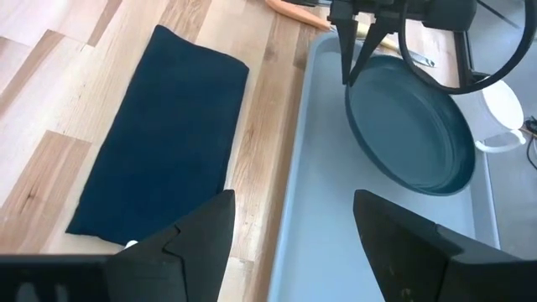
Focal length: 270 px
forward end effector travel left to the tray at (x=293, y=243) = 6 inches
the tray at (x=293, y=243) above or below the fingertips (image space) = below
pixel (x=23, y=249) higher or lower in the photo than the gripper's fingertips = lower
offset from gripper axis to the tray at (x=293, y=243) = right: 1 inch and down: 6 inches
